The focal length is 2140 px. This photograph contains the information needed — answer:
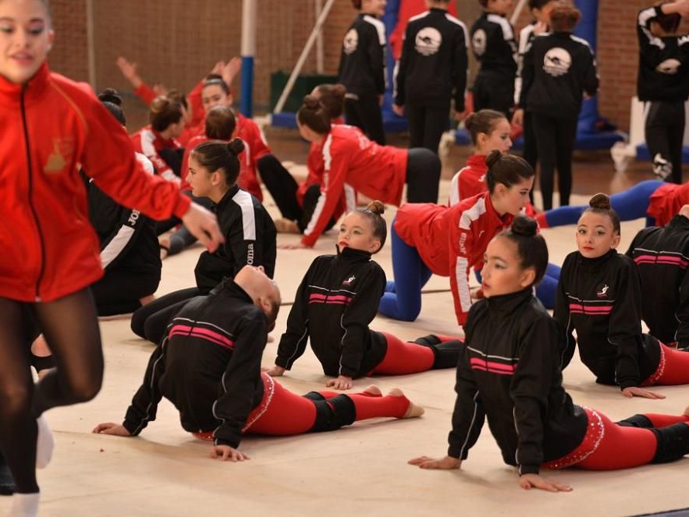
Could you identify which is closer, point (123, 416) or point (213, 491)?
point (213, 491)

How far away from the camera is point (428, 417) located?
723cm

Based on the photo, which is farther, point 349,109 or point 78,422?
point 349,109

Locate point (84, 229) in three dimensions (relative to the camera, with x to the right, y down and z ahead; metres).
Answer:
(-0.62, -0.07, 5.09)

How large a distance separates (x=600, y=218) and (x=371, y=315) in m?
0.91

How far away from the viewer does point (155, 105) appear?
41.9 feet

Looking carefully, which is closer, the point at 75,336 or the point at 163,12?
the point at 75,336

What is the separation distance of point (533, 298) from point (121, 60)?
10211 millimetres

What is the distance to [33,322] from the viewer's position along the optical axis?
520cm

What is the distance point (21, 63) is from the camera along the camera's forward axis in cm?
477

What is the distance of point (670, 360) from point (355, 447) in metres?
1.83

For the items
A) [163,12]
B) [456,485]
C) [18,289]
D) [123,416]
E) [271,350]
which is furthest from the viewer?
[163,12]

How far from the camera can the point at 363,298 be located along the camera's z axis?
26.0ft

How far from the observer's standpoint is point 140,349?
8.75 m

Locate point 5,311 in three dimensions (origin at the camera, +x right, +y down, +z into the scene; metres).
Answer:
(-0.78, 0.12, 4.97)

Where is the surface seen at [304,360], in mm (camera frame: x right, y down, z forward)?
(-163, 410, 8659)

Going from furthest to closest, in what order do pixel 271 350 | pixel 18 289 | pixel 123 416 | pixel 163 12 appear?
pixel 163 12, pixel 271 350, pixel 123 416, pixel 18 289

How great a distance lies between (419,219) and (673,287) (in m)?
1.52

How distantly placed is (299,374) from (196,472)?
2268mm

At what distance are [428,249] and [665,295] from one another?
4.50 feet

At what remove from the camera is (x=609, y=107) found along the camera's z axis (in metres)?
22.8

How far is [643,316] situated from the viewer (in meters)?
8.97

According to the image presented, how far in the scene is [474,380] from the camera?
5.95 meters
